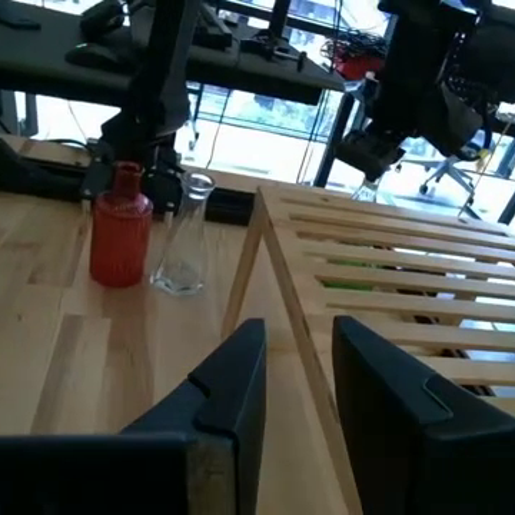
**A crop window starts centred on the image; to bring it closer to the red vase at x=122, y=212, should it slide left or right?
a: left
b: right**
a

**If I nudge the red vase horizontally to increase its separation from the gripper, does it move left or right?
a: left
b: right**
a

